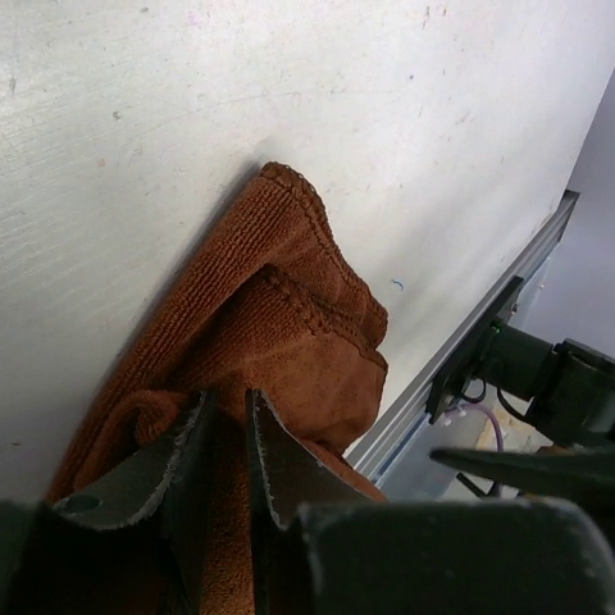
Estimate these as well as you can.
Q: left or right of the gripper, the rust-brown towel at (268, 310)? Use a full sentence.
A: For alignment with the rust-brown towel, the direction of travel is right.
Q: Quick check: fingertips to the rust-brown towel, along the approach axis, how far? Use a full sentence.
A: Measured along the approach axis, the fingertips are short of the rust-brown towel by 0.020 metres.
